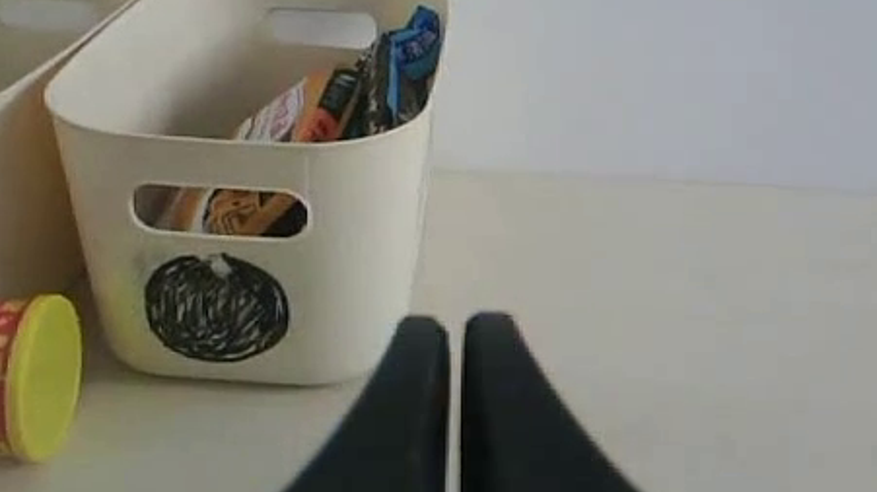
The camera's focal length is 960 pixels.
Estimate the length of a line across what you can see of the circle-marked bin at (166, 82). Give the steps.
Actual size ≈ 16.3 cm
Opposite edges: (63, 159), (424, 187)
Size in the image = √((424 - 63)² + (187 - 159)²) = 362 px
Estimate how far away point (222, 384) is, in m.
0.480
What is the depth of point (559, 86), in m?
0.659
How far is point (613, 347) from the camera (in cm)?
52.0
